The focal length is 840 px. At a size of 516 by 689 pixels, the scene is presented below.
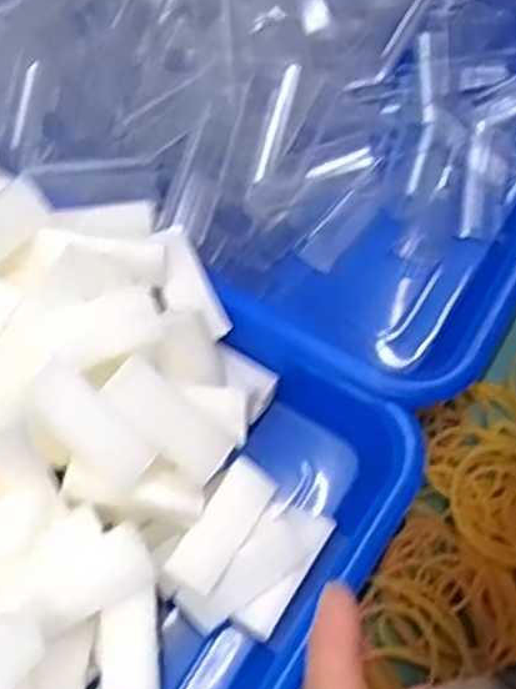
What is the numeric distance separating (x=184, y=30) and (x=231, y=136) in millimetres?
50

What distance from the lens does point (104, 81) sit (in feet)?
1.144

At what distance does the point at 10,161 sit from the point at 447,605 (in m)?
0.244

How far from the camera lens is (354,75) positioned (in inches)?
14.86

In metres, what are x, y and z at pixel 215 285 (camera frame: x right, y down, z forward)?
(-0.017, -0.023, 0.320)

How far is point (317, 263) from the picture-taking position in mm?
362

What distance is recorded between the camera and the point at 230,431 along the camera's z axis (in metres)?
0.280

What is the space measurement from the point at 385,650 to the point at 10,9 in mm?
305

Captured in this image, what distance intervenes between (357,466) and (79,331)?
122mm

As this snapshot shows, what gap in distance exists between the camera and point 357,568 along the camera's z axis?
0.301 meters

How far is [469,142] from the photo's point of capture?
380 millimetres

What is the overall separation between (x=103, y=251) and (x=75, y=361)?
4.6 centimetres

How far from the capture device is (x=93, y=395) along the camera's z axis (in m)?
0.257

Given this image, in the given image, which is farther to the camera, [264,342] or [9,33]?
[9,33]

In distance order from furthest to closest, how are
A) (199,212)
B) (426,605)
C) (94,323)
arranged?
1. (199,212)
2. (426,605)
3. (94,323)

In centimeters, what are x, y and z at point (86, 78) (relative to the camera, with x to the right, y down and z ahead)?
(-7.3, -11.3, 34.9)

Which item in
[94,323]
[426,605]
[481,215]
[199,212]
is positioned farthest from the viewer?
[481,215]

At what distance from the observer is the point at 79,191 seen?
0.344 metres

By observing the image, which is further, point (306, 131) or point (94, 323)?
point (306, 131)

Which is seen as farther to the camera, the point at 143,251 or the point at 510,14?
the point at 510,14

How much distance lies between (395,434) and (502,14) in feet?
0.737

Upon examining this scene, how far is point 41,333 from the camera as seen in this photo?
26.4cm

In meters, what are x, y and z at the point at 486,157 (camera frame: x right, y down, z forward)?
(0.102, -0.084, 0.378)
